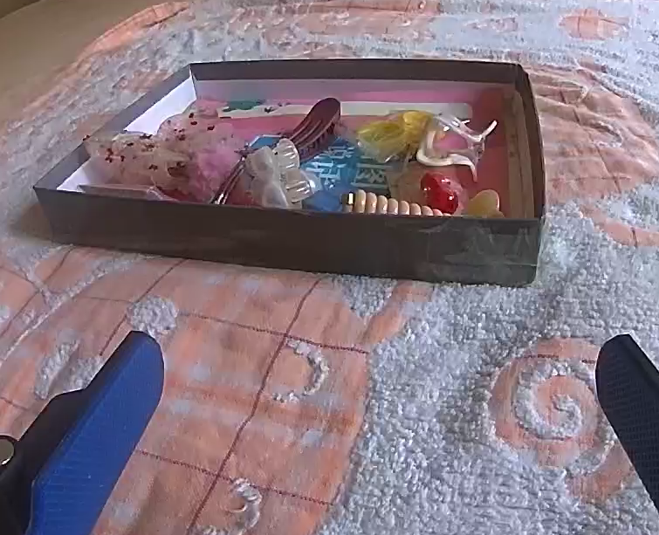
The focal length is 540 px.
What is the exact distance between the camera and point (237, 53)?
59.1cm

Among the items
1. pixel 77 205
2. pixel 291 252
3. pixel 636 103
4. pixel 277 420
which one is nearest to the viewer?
pixel 277 420

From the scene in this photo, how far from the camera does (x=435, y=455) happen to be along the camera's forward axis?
7.54 inches

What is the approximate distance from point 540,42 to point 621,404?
559 mm

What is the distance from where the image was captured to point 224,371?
0.773 ft

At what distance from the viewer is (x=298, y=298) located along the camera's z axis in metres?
0.26

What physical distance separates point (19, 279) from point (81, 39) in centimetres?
73.7

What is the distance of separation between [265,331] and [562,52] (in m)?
0.46

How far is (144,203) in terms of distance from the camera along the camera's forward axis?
0.28 meters

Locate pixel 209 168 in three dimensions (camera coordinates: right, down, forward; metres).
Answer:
(-0.072, -0.058, 0.311)

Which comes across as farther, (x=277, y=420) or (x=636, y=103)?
(x=636, y=103)

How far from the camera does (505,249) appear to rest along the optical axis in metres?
0.24

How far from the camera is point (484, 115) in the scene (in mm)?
397

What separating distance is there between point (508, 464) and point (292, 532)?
0.08 m

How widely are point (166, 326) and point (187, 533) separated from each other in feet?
0.35

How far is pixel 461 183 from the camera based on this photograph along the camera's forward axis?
12.64 inches

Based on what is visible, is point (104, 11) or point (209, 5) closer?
point (209, 5)

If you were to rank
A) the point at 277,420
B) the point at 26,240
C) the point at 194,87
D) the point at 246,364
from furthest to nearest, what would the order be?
the point at 194,87, the point at 26,240, the point at 246,364, the point at 277,420

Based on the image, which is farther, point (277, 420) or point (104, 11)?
point (104, 11)

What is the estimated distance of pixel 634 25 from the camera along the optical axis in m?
0.58

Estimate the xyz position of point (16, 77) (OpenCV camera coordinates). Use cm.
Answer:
(-50.1, -27.6, 70.1)

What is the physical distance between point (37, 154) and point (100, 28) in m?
0.63

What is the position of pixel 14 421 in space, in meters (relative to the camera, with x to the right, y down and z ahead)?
(-0.151, 0.078, 0.219)
